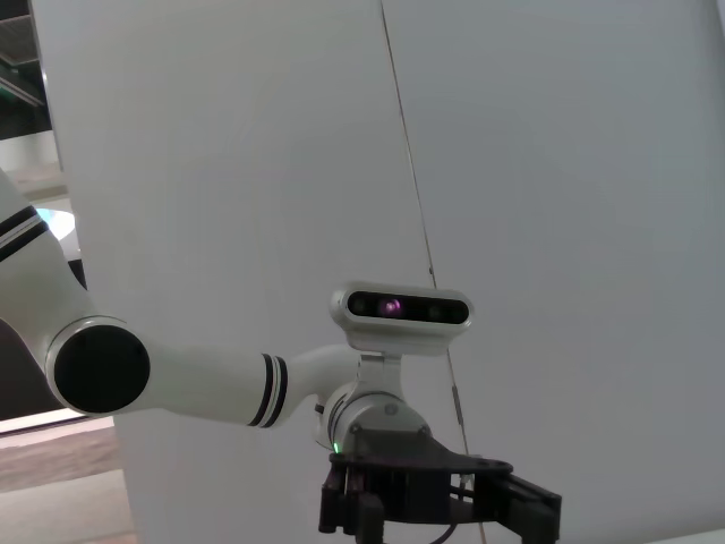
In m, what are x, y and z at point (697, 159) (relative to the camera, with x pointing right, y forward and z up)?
(0.372, 0.788, 0.130)

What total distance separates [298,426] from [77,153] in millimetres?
416

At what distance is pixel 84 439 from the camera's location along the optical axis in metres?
3.424

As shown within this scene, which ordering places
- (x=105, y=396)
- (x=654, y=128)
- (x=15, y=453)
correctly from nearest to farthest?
1. (x=105, y=396)
2. (x=654, y=128)
3. (x=15, y=453)

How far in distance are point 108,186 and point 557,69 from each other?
543 mm

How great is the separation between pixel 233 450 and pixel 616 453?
0.453 metres

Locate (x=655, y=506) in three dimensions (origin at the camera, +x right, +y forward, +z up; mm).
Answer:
(334, 812, -272)

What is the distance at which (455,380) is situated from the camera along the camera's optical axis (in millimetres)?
815

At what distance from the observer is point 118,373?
1.543 ft

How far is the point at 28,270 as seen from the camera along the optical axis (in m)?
0.478

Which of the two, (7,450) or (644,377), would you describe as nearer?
(644,377)

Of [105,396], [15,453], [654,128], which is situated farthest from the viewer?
[15,453]

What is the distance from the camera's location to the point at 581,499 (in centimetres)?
81.4

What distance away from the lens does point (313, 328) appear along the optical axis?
2.678 feet

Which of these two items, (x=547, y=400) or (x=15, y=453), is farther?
(x=15, y=453)

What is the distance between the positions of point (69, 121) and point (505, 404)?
61.4 centimetres

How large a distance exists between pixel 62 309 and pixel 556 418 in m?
0.564

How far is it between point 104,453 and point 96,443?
0.160 meters

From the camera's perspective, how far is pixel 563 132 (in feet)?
2.630

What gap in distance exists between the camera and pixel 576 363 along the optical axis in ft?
2.666

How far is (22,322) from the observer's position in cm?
48.3

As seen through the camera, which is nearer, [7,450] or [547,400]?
[547,400]

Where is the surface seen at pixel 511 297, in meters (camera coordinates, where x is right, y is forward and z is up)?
(0.167, 0.812, -0.028)
